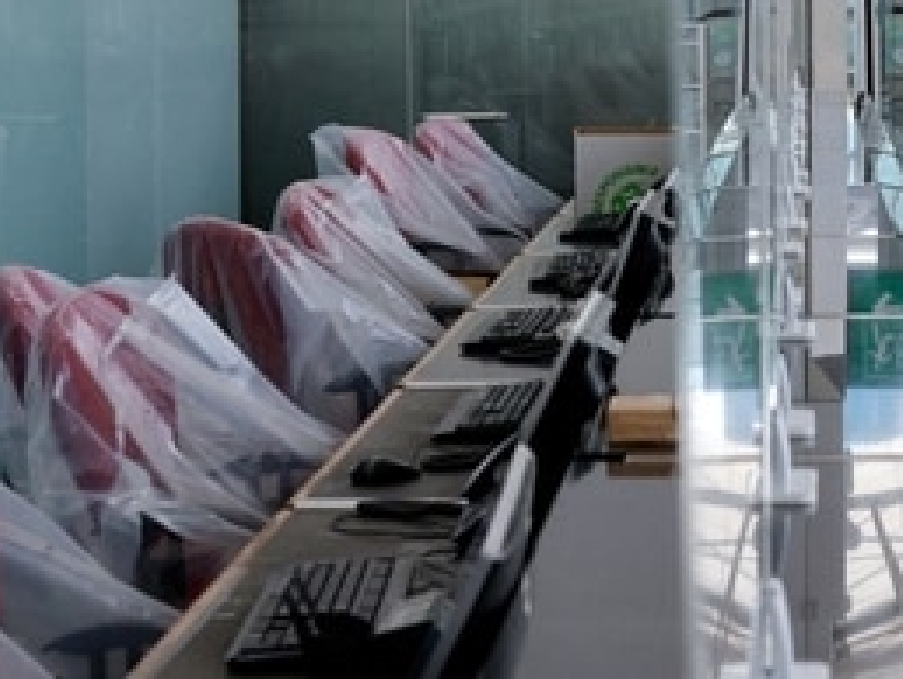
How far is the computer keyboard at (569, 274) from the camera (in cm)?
712.5
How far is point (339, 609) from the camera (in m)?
3.186
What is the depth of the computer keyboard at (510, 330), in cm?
594.5
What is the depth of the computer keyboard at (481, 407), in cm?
475.2
